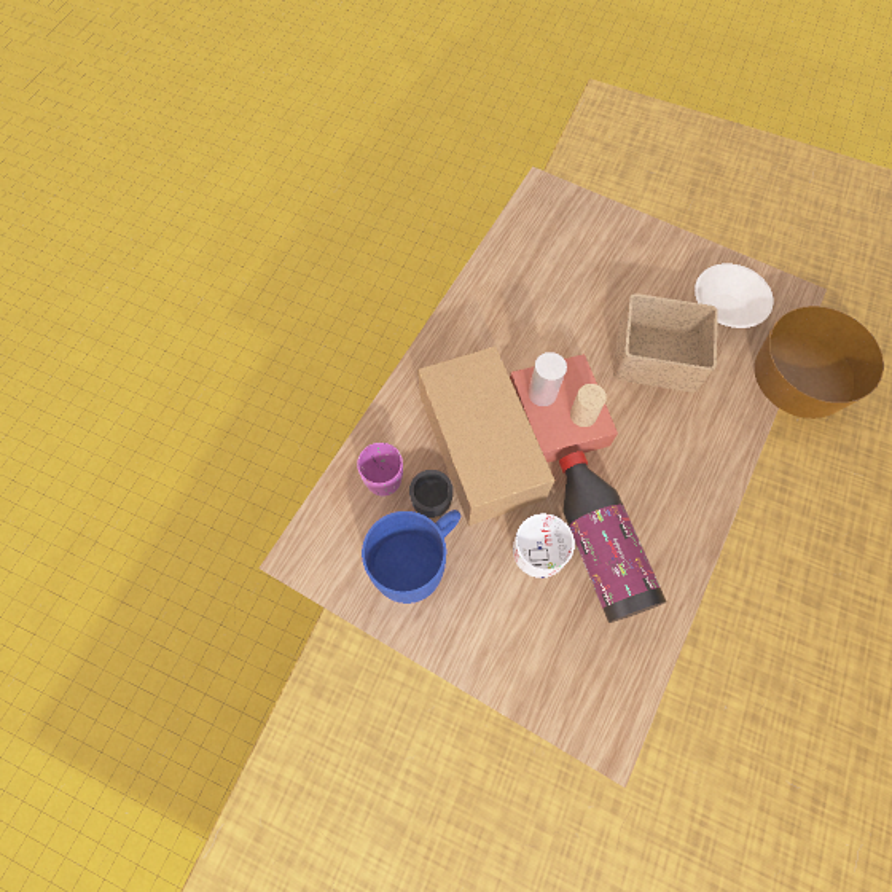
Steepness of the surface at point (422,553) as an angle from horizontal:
0 degrees
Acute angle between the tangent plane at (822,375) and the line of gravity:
90 degrees
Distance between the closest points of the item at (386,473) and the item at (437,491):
1.2 cm
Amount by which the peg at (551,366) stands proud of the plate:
6.4 cm
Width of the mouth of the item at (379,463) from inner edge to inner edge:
4.6 cm
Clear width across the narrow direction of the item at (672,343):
8.5 cm
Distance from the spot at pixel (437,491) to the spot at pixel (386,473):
6.3 cm
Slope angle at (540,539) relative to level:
0 degrees
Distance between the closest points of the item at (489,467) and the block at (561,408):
0.6 cm
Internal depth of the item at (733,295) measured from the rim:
2.6 cm
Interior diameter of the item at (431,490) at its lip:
3.9 cm
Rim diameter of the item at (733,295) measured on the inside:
9.1 cm
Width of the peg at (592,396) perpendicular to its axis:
3.1 cm
